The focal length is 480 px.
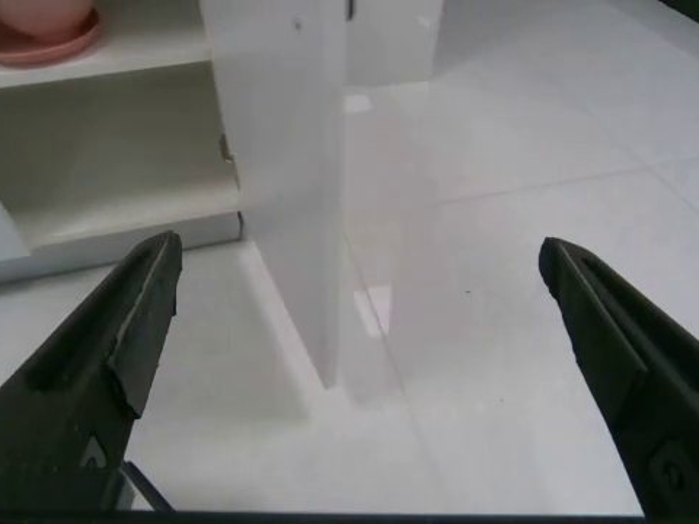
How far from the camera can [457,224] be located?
40.56 inches

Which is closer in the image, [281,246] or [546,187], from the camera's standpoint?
[281,246]

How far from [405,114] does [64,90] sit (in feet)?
2.733

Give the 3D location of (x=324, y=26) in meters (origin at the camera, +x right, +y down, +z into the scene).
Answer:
(-0.017, -0.154, 0.314)

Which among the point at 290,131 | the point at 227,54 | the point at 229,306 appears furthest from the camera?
the point at 229,306

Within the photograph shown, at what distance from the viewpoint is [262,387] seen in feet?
2.526

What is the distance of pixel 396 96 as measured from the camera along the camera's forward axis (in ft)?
4.424

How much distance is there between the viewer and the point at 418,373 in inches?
31.57

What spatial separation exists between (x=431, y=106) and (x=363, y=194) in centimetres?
40.9

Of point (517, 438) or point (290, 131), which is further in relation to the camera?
point (517, 438)

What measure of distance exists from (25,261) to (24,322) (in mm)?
114

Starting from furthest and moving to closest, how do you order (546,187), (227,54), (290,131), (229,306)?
(546,187) > (229,306) > (227,54) > (290,131)

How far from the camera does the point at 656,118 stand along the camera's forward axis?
4.290ft

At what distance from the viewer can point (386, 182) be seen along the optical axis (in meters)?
1.112

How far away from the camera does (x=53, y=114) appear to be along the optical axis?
39.88 inches

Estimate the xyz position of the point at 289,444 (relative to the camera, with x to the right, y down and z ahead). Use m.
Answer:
(-0.091, 0.276, 0.714)

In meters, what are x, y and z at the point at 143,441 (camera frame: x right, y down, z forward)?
(-0.308, 0.270, 0.700)

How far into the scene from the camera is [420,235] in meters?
1.008

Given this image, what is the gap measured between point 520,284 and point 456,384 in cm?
26.0

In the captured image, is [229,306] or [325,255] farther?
[229,306]

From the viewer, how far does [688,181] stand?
1.143 metres

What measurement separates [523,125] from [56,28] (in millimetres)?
1069

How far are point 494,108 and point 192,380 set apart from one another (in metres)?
1.048
